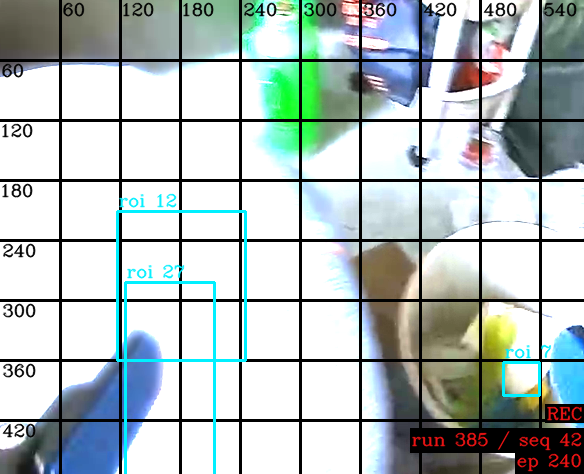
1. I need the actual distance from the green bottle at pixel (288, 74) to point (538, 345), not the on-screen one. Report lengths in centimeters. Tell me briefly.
63.7 centimetres
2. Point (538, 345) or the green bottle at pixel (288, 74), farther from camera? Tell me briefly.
The green bottle at pixel (288, 74).
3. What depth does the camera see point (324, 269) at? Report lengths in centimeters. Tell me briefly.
Approximately 25.8 centimetres.
